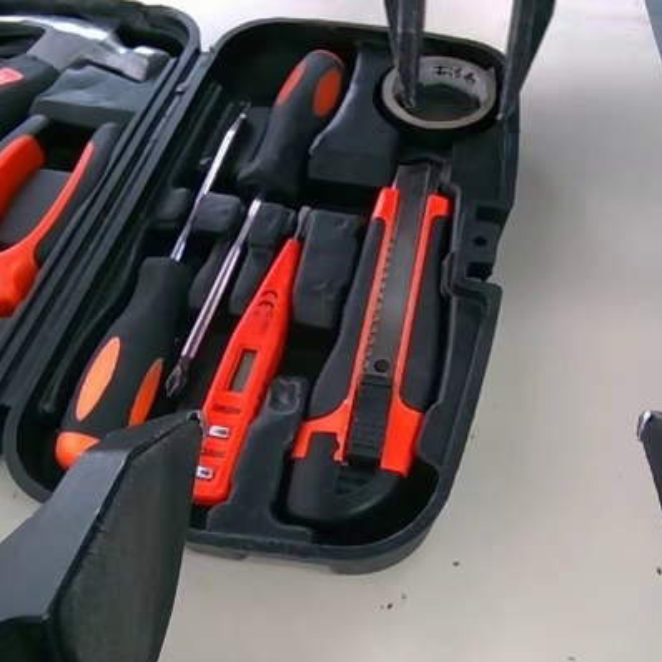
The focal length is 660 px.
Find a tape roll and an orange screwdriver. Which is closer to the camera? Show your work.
Tape roll: pixel (443, 95), depth ≈ 29.2 cm
Orange screwdriver: pixel (251, 363), depth ≈ 22.2 cm
Comparison: 22.2 < 29.2
Closer: orange screwdriver
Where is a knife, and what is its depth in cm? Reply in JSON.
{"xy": [390, 316], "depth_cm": 22.6}
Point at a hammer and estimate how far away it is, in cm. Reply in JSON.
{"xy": [57, 35], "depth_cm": 31.2}
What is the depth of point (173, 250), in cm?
24.8
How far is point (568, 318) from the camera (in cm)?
25.2
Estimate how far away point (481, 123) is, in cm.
27.7
